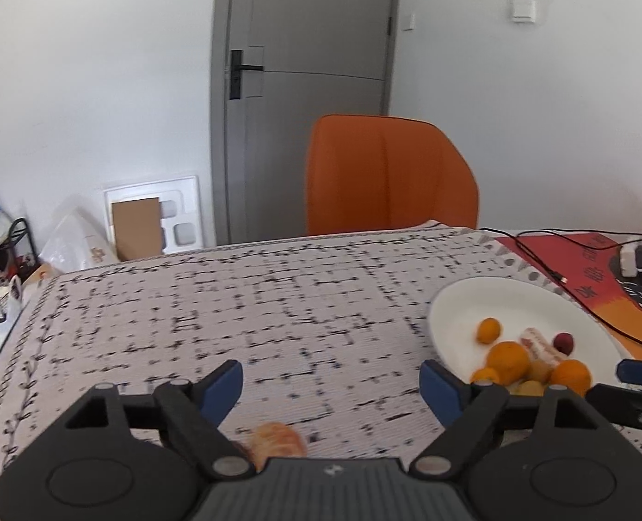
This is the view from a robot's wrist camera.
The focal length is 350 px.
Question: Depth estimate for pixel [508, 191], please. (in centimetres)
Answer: 104.3 cm

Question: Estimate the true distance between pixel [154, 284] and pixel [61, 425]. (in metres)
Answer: 0.328 m

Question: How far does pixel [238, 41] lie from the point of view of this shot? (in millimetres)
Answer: 1288 mm

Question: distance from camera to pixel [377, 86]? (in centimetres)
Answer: 160.0 cm

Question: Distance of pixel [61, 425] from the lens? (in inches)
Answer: 2.4 in

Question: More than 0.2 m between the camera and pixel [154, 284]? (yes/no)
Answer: Yes

